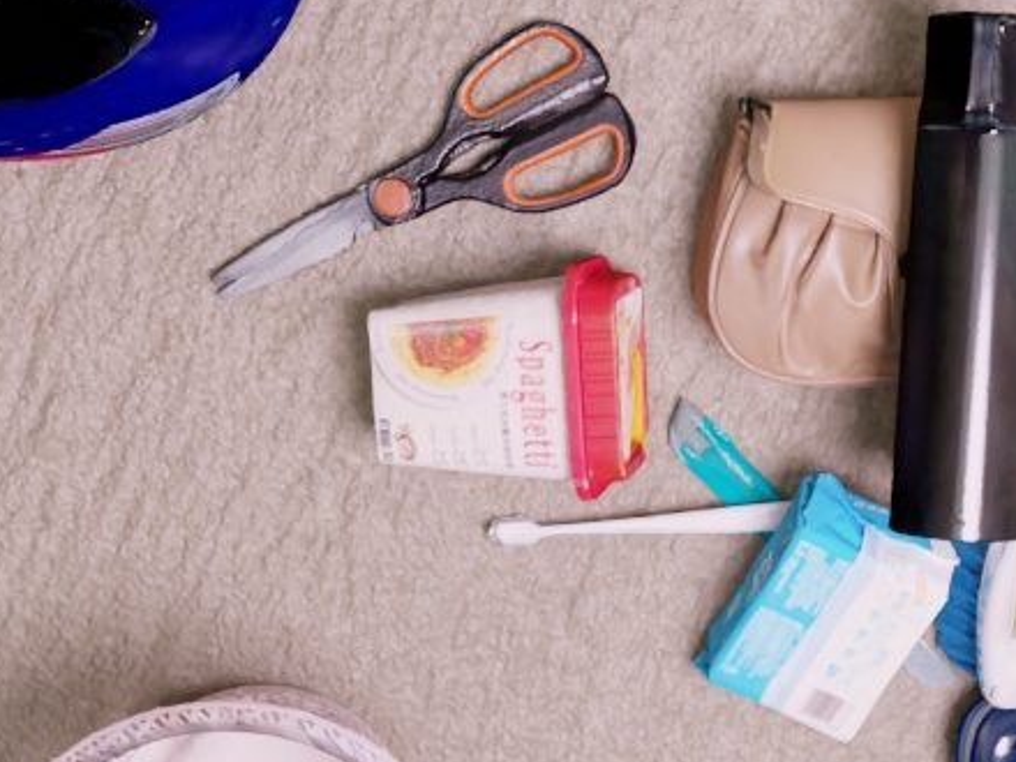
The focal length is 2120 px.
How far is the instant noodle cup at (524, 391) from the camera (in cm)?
106.0
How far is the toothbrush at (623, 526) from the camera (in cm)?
112.3
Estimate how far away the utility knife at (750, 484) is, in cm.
114.6
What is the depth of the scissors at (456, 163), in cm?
107.0
